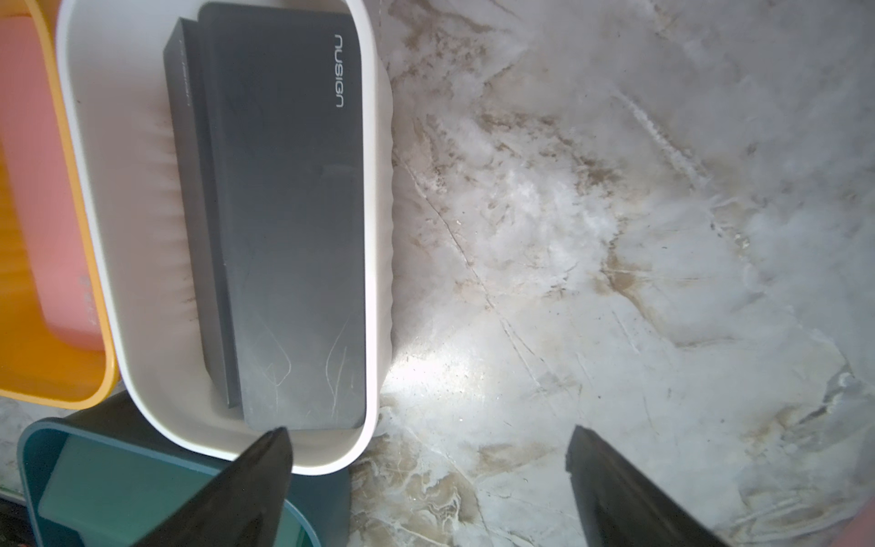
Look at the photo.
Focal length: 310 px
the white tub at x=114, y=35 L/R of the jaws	left
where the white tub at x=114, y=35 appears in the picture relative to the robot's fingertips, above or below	above
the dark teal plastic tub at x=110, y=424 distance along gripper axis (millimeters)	80
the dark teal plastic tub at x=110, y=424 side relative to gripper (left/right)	left
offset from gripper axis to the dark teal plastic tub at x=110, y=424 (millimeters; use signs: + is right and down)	-221, 93
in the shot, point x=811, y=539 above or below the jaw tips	below
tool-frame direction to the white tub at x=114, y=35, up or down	up
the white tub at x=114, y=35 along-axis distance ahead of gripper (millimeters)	128
